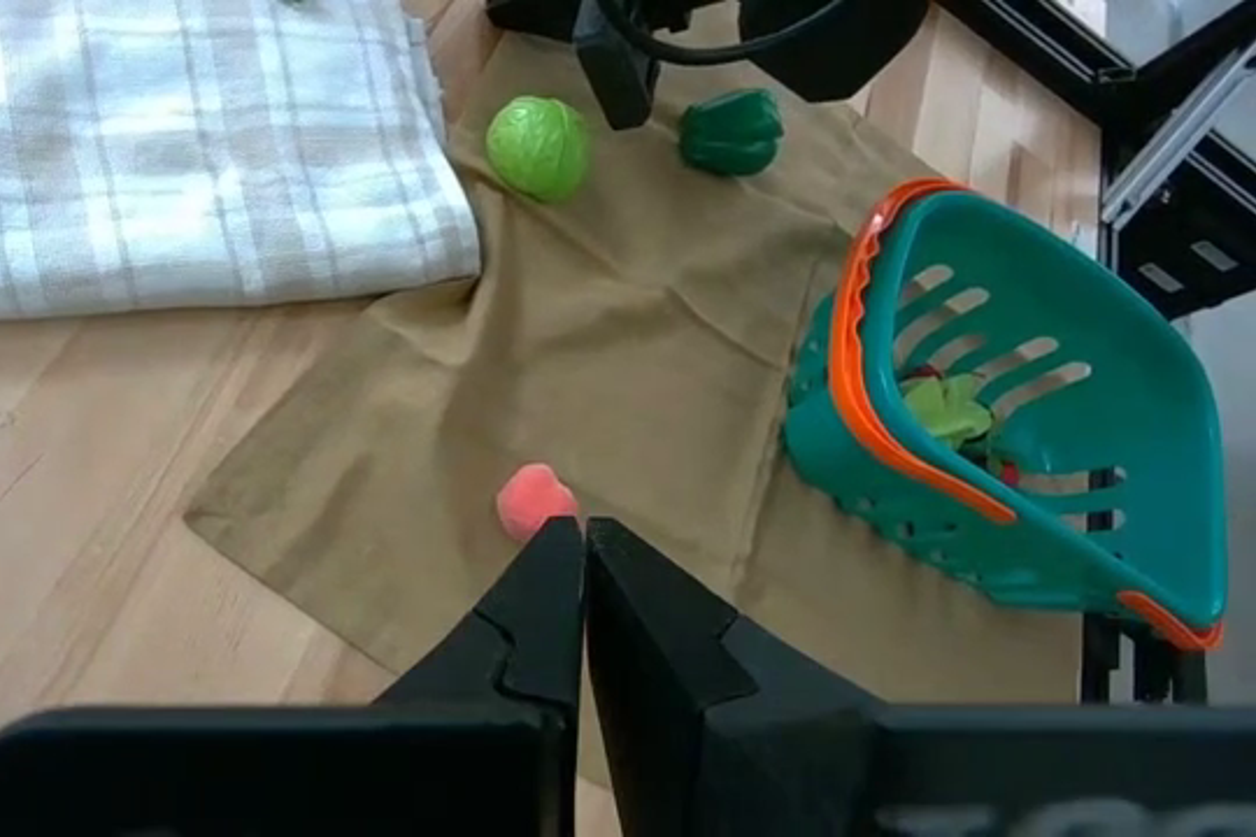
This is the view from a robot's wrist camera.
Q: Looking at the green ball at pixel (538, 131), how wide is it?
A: Somewhere near 50 millimeters.
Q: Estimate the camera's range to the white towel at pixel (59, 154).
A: The depth is 286 millimeters.
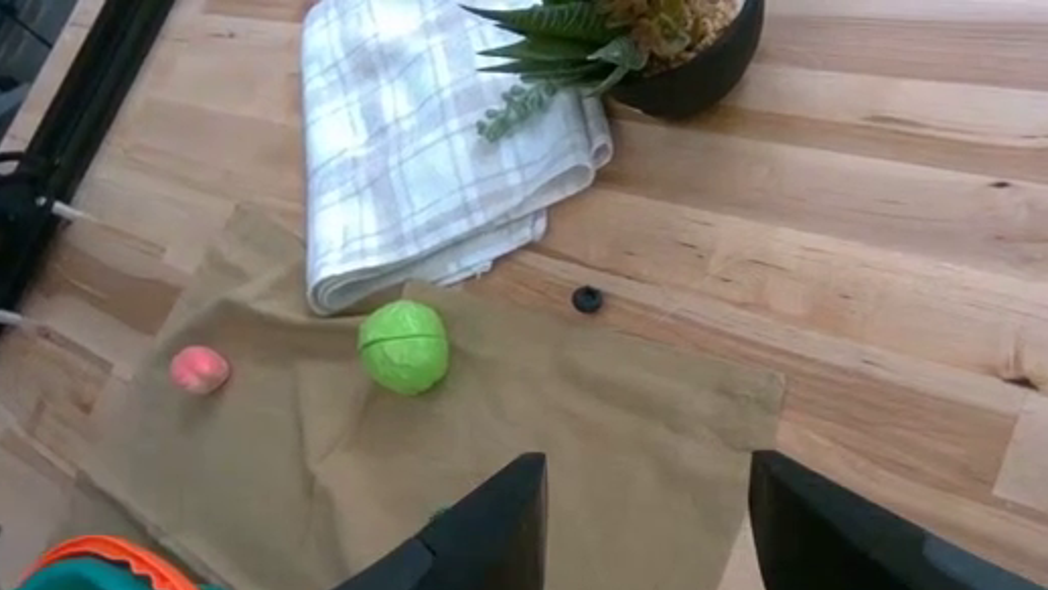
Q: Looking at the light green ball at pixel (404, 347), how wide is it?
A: Somewhere near 48 millimeters.
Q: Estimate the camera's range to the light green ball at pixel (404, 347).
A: The depth is 353 millimeters.
